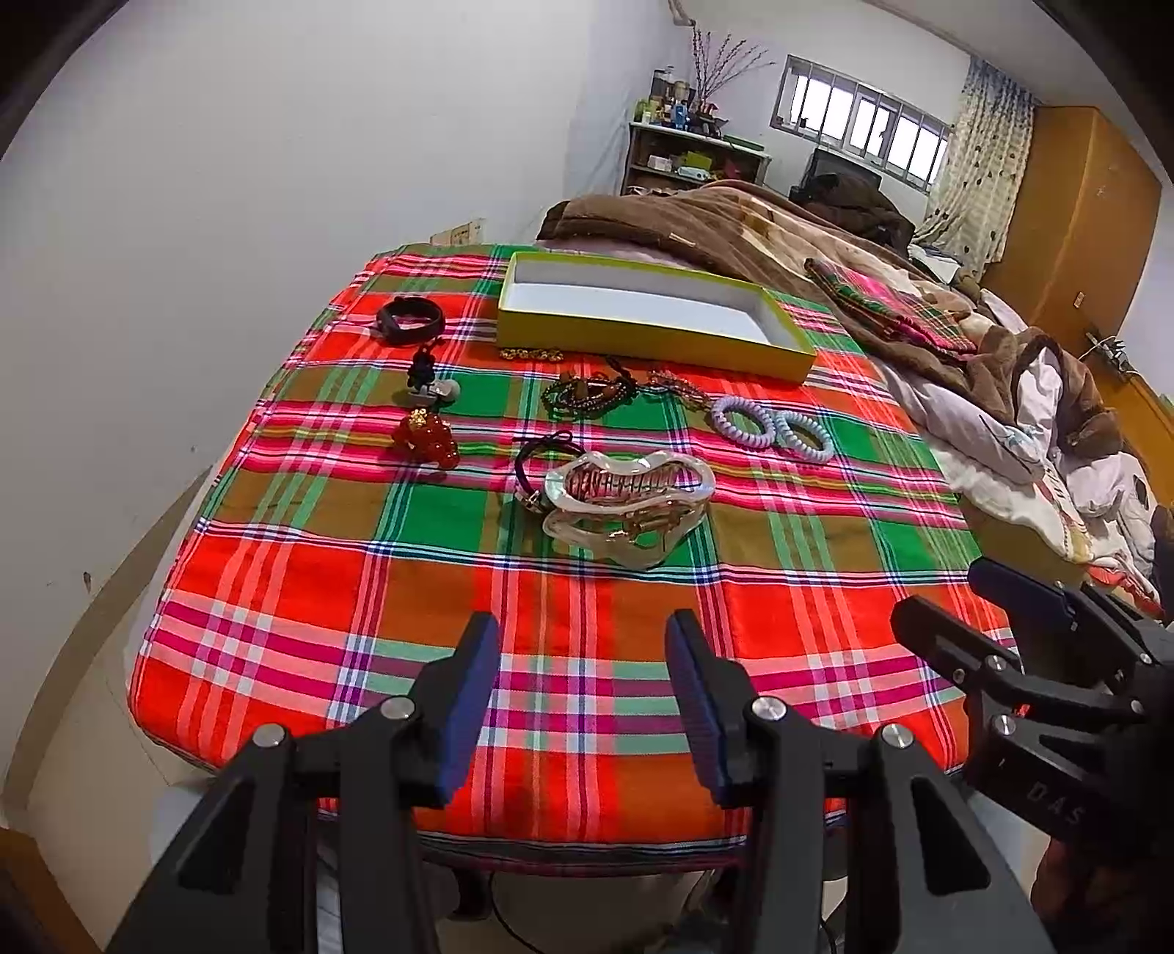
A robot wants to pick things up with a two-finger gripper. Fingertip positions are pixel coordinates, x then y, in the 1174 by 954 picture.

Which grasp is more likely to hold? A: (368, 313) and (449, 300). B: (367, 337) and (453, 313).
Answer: B

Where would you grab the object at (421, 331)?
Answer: [[366, 329], [453, 316]]

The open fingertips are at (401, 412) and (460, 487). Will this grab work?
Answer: Yes

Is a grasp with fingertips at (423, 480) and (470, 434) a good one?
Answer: No

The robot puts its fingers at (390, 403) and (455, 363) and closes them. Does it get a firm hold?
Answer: Yes

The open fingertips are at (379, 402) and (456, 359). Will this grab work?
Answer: Yes

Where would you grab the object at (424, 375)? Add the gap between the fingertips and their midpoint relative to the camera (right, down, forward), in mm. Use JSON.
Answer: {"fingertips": [[378, 407], [466, 361]], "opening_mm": 75, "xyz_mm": [-106, -84, 288]}

